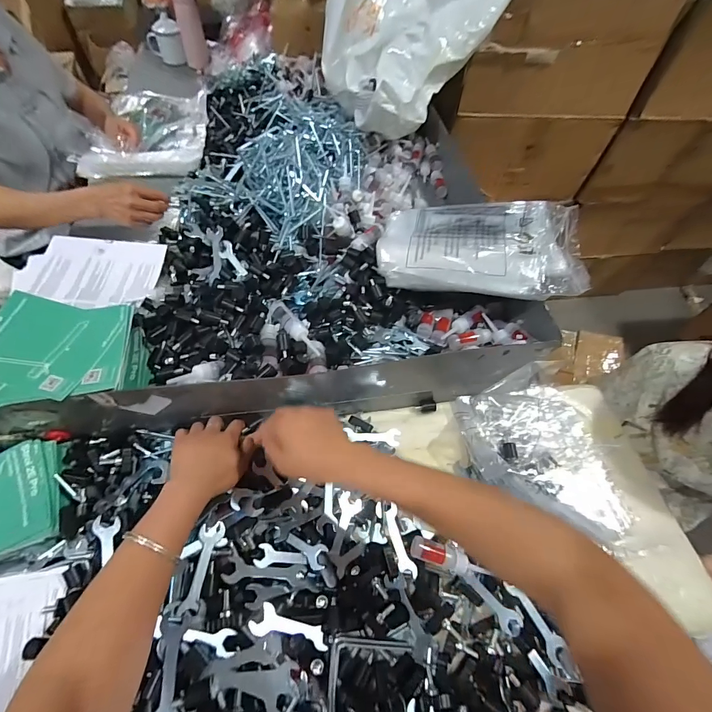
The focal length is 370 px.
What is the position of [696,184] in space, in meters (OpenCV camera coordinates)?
(1.189, -0.598, 1.274)

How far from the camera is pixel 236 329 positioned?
1.825ft

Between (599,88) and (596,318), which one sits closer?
(599,88)

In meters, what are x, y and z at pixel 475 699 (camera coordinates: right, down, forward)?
(0.131, 0.378, 0.402)

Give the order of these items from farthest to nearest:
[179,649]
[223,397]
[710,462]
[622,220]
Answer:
1. [622,220]
2. [710,462]
3. [223,397]
4. [179,649]

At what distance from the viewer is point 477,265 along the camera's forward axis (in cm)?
57.4

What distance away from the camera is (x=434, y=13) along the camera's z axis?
77.7 centimetres

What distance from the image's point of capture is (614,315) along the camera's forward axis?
5.582 ft

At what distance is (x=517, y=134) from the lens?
1.067 meters

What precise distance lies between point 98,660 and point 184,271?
547mm

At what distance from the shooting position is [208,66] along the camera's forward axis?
1161 mm

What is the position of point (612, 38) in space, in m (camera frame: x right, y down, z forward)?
(0.642, -0.796, 0.915)

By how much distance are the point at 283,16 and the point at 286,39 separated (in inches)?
1.98

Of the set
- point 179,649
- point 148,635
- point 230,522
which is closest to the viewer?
point 148,635

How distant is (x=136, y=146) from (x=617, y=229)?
1612 millimetres

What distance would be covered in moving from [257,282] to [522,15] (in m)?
0.926

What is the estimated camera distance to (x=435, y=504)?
12.85 inches

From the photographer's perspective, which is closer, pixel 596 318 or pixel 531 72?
pixel 531 72

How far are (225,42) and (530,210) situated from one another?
1.192 meters

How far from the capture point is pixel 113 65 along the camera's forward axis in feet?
6.726

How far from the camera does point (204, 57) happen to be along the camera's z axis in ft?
3.811

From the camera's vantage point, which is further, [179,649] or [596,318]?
[596,318]

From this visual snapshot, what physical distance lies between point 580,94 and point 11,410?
141.7 centimetres
